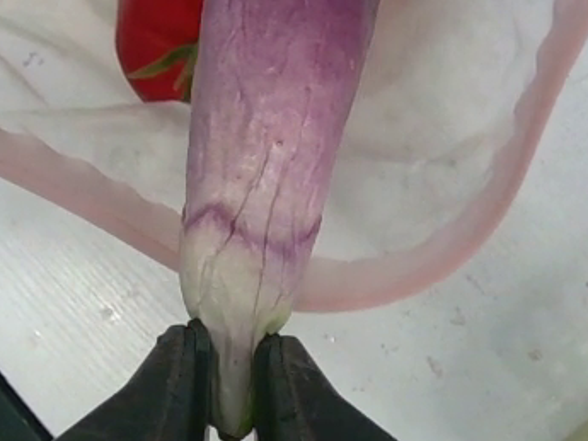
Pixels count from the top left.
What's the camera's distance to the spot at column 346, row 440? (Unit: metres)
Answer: 0.09 m.
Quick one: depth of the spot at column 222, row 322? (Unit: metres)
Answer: 0.14 m.
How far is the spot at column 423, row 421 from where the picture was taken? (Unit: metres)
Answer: 0.33 m.
